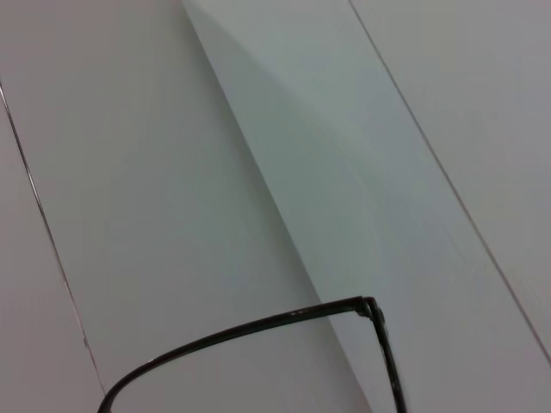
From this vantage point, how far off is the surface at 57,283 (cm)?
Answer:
Roughly 66.5 cm
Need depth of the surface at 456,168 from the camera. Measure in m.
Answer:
Roughly 0.489 m
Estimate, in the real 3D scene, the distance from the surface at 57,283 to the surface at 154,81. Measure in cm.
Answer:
Roughly 28.6 cm
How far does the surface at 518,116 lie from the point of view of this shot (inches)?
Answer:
Roughly 18.0 in
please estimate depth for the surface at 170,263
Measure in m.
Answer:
Roughly 0.653 m
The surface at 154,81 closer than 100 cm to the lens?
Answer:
Yes
